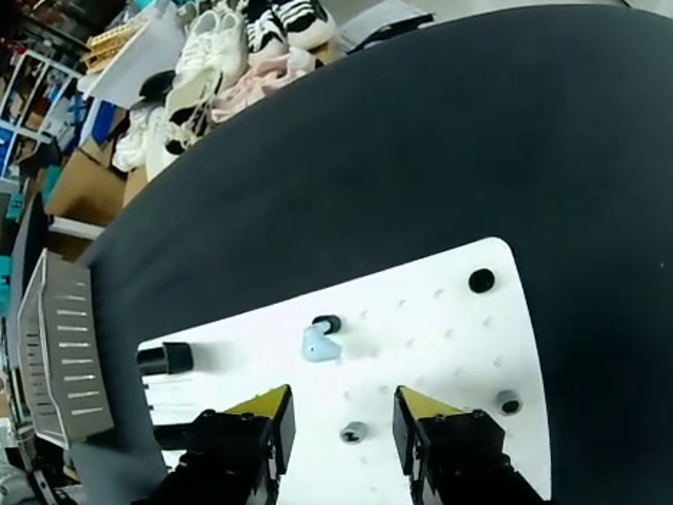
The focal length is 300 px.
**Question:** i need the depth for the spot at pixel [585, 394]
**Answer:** about 0.104 meters

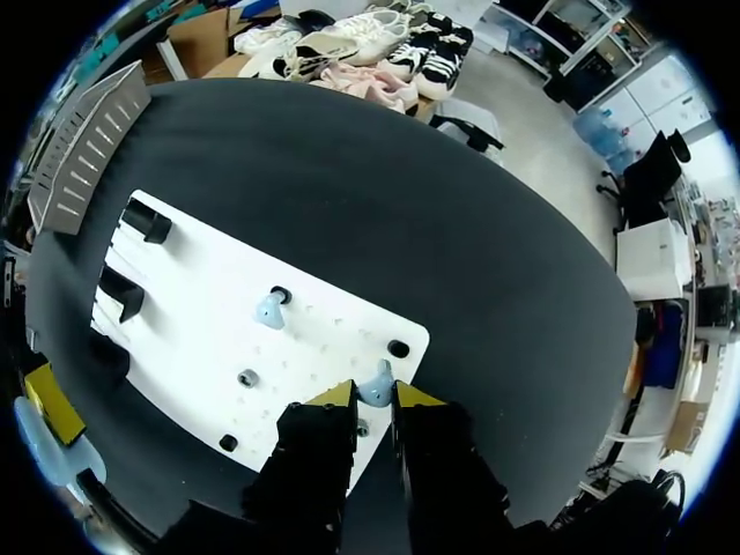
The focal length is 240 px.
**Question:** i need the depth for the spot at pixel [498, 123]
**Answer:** about 1.162 meters

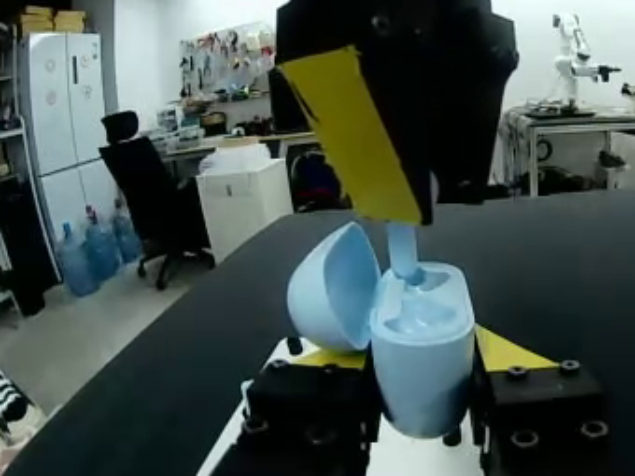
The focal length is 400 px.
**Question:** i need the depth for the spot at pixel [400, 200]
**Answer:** about 0.077 meters

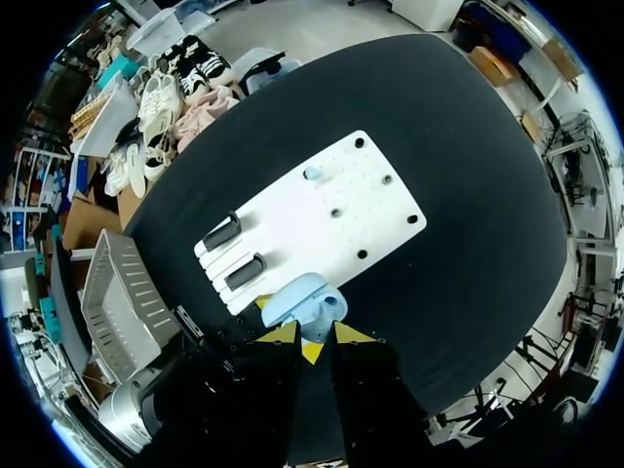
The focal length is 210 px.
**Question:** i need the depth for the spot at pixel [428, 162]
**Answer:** about 0.247 meters

